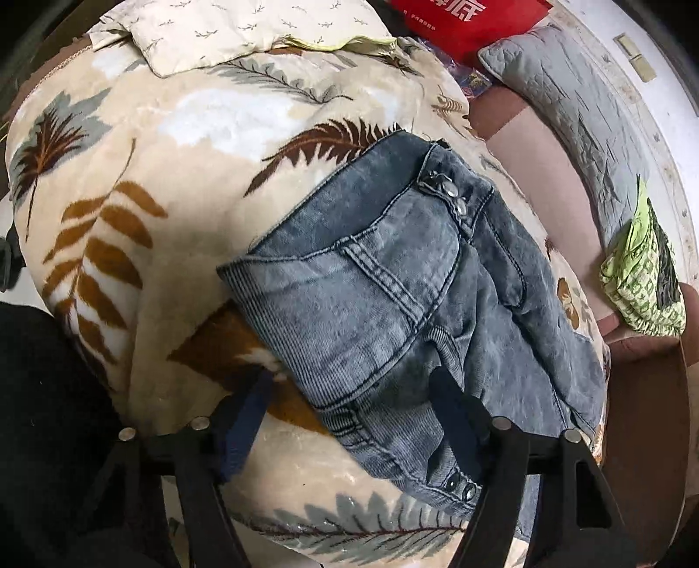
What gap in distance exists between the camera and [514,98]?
0.40 meters

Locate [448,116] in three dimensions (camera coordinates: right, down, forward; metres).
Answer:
(0.191, -0.350, 0.398)

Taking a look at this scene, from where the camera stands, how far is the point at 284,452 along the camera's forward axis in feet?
0.36

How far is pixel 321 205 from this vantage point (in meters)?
0.15

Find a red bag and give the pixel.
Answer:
[467,17]

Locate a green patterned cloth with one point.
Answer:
(642,279)

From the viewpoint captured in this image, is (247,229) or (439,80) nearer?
(247,229)

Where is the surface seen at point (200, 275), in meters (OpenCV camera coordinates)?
(-0.067, -0.012, 0.109)

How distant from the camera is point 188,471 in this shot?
1.99 inches

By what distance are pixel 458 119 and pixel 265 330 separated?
0.57 m

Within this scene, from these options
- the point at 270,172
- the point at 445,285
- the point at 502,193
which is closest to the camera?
the point at 270,172

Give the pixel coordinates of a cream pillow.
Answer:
(245, 31)

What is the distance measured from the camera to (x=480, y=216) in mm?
202

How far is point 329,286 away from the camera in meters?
0.12

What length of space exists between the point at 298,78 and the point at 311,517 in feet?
1.14

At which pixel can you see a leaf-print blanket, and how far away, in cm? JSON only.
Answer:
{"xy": [174, 184], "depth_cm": 11.0}

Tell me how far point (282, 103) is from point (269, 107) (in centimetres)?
1.5

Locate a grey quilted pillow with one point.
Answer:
(581, 96)

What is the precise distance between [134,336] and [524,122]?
0.74 m

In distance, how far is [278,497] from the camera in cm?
10.3

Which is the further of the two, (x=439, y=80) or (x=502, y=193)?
(x=439, y=80)

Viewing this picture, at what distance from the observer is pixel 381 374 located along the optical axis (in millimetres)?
113
